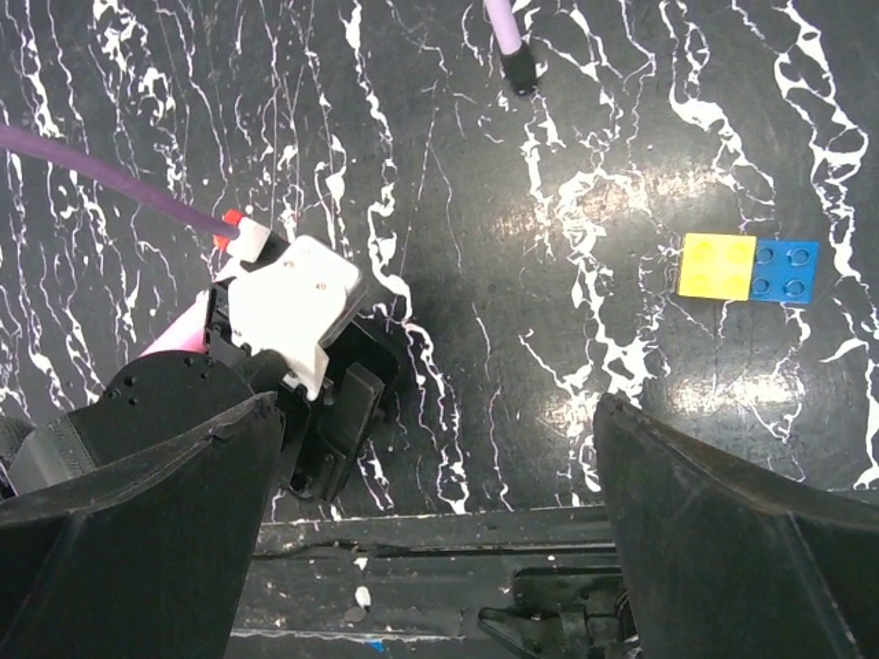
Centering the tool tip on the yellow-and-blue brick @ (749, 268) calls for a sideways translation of 0.153 meters right.
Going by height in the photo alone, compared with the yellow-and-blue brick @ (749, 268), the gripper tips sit lower.
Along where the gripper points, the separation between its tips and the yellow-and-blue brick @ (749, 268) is 0.114 meters.
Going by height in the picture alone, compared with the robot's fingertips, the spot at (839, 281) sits higher.
